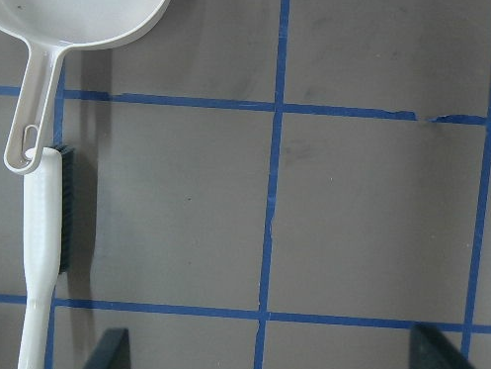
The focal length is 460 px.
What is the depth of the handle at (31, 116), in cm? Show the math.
Real size ≈ 12.4 cm
Edges: (19, 173), (48, 46)
Size in pixels = √((48 - 19)² + (173 - 46)²) = 130 px
Distance = focal length · real size / size in pixels = 460 · 12.4 / 130 = 43.9 cm
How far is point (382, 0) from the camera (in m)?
0.50
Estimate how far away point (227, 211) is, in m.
0.52
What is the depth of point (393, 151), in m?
0.51
